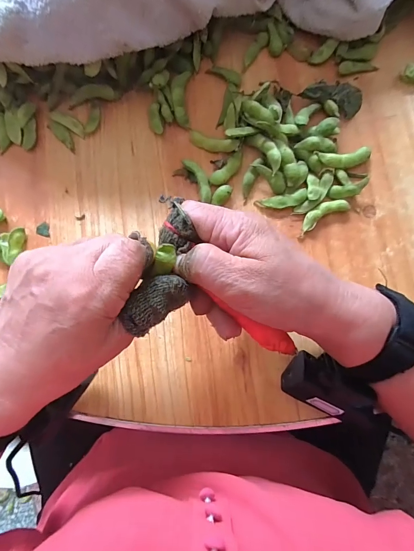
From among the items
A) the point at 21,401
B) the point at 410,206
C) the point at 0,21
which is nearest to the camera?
the point at 21,401

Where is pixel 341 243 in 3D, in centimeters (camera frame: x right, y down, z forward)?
(12.3, -2.9, 28.8)

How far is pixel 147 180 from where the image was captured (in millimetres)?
299

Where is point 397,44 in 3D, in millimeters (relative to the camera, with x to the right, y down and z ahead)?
(190, -231, 313)

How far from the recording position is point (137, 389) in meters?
0.271

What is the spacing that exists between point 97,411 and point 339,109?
35.3 cm

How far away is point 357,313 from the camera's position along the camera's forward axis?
7.33 inches

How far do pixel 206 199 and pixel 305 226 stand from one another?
0.094m

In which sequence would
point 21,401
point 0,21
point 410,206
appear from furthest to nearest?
point 410,206 → point 0,21 → point 21,401

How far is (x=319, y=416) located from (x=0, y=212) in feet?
1.098

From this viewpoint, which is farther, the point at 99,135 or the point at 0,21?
the point at 99,135

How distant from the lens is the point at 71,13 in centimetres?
23.4

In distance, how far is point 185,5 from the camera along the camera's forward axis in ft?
0.850

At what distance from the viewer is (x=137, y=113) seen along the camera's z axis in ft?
1.012

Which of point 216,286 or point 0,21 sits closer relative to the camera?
point 216,286

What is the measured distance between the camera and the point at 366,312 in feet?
0.615

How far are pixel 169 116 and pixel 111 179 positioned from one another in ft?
0.264

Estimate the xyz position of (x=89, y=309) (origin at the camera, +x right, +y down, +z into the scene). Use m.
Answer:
(-0.062, 0.018, 0.166)

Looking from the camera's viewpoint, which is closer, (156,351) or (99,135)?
(156,351)

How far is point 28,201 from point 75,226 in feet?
0.169

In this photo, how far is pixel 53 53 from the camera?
9.91 inches

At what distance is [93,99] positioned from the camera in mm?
310

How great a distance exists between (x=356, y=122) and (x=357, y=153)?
0.040 meters
